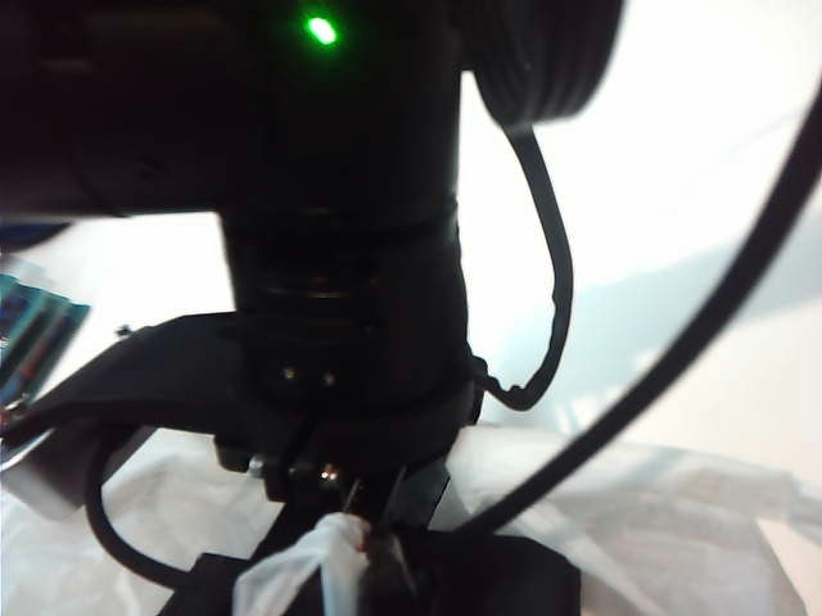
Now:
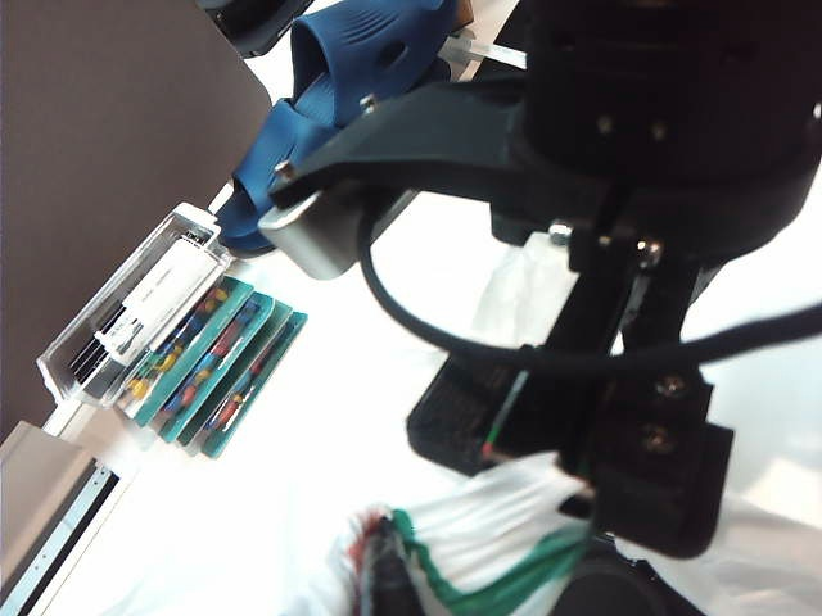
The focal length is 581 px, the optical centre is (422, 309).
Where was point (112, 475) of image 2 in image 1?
out of view
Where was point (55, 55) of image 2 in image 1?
out of view
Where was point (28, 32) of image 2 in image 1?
out of view
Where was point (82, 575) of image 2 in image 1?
out of view
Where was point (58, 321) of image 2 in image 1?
out of view
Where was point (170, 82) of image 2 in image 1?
out of view
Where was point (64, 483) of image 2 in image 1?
out of view
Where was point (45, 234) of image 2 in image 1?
out of view
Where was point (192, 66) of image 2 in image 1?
out of view
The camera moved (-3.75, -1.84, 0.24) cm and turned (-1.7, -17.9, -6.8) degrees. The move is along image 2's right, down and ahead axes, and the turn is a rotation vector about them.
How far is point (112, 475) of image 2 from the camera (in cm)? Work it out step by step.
In image 1: out of view, so can't triangulate
Depth ≈ 50.0 cm
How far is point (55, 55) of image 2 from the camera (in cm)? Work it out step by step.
In image 1: out of view, so can't triangulate
Depth ≈ 48.1 cm
